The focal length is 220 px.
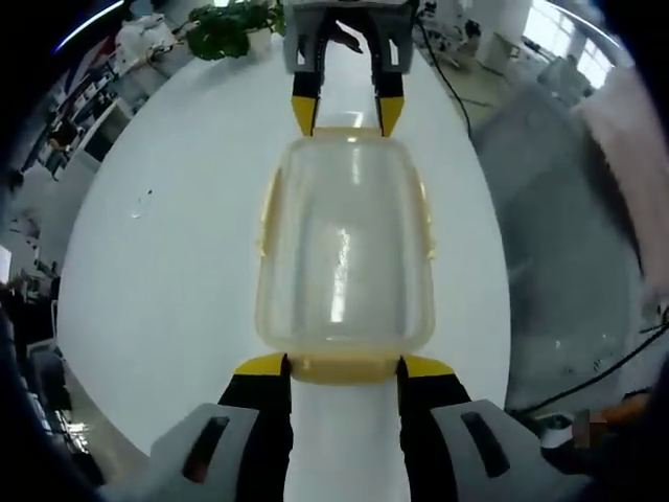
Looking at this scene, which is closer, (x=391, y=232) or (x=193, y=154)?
(x=391, y=232)

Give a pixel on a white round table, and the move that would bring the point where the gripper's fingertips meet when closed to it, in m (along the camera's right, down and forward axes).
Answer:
(178,273), offset (-0.219, -0.021, 0.117)

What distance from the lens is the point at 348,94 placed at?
35.1 cm

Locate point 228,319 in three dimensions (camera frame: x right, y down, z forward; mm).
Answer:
(-128, 77, 220)

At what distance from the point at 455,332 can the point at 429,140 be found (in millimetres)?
277

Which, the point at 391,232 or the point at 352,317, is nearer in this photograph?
the point at 352,317

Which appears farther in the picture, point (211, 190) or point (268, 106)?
point (268, 106)

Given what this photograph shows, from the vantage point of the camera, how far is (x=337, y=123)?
31.7cm

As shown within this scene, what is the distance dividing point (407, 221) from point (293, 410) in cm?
22.7

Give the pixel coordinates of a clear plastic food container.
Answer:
[345, 251]

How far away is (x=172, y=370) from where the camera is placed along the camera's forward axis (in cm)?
19.5

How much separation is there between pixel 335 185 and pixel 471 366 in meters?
0.248

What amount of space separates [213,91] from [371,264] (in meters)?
0.648

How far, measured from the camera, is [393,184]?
224mm

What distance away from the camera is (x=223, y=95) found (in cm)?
40.2

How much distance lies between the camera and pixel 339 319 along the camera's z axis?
17.1cm

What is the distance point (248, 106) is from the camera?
0.362 metres

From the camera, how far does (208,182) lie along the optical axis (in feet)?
0.953

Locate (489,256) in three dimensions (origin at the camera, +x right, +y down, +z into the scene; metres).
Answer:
(0.184, 0.006, 0.230)
